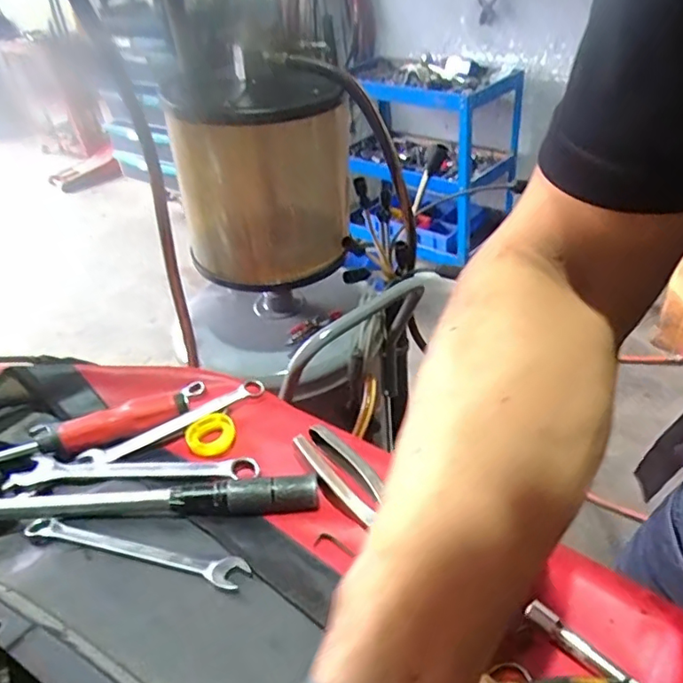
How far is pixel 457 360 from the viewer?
25.7 cm

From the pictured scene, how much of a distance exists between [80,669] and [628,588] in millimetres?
343

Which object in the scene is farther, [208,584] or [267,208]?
[267,208]

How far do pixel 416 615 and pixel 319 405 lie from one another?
0.766 meters

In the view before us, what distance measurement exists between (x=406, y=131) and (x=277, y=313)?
6.415 ft

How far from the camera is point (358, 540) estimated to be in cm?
41.1

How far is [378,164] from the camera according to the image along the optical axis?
276.7cm

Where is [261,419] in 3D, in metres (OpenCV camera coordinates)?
(-0.075, 0.073, 0.535)

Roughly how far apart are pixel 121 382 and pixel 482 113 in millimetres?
2172

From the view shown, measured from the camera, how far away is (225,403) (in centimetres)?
54.5

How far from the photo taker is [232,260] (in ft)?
2.666

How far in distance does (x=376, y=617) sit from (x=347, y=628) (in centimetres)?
1.2

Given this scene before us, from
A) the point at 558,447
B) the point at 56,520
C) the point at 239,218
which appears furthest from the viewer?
the point at 239,218

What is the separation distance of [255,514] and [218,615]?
8.8 cm

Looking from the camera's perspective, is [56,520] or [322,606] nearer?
[322,606]

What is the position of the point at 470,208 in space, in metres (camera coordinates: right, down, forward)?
(0.572, -0.592, 2.532)

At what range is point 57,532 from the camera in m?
0.411

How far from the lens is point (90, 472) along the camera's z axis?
48.2 cm

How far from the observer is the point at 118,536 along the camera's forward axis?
0.410m

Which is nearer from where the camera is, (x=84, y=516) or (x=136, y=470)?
(x=84, y=516)

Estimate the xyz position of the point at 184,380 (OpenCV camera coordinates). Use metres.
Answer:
(-0.162, 0.040, 0.588)

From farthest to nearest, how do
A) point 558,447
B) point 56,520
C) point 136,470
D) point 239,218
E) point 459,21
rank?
1. point 459,21
2. point 239,218
3. point 136,470
4. point 56,520
5. point 558,447

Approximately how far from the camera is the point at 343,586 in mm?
209
